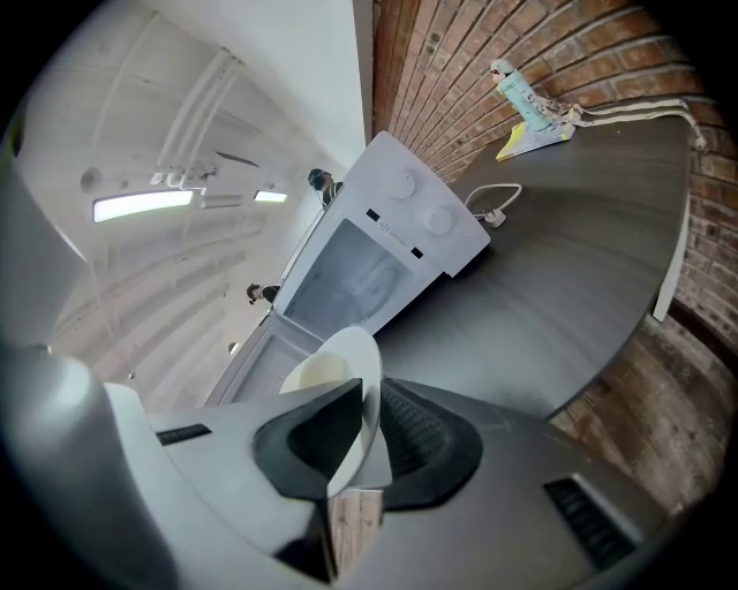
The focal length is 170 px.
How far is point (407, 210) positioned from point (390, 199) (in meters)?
0.030

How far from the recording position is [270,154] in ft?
7.980

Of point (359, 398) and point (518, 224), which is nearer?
point (359, 398)

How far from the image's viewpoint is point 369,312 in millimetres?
445

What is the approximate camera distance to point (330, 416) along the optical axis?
7.2 centimetres

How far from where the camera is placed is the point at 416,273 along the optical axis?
32.6 centimetres

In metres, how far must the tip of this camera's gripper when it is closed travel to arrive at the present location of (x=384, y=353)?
0.259

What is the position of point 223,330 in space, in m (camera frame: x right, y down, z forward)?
(-4.462, 1.109, 4.215)

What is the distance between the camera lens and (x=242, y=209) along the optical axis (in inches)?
126.20

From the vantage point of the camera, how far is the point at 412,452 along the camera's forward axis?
0.071 m

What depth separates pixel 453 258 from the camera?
0.897 ft

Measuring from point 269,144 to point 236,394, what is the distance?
372.0 cm

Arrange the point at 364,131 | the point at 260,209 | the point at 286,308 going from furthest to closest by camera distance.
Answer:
the point at 260,209 → the point at 364,131 → the point at 286,308

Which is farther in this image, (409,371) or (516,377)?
(409,371)

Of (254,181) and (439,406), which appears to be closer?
(439,406)

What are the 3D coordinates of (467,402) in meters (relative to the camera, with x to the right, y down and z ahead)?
(0.043, 0.050, 0.065)

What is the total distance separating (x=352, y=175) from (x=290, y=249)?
525.9cm

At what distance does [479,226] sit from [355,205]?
0.204 m

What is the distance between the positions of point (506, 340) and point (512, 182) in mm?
382

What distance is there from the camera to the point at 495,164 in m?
0.415

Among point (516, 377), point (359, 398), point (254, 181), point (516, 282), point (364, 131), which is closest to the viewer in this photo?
point (359, 398)

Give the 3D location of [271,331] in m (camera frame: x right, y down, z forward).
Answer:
(-0.229, 0.087, 0.359)

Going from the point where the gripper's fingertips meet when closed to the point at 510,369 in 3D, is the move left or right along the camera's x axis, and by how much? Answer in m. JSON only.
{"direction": "right", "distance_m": 0.150}

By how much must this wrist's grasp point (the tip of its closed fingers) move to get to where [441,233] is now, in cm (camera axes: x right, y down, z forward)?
(10.8, -14.1, 13.1)

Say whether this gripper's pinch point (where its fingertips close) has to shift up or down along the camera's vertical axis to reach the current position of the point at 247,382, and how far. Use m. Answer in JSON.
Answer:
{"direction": "down", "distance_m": 0.117}

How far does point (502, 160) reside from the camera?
388mm

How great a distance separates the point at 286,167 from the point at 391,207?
14.642 ft
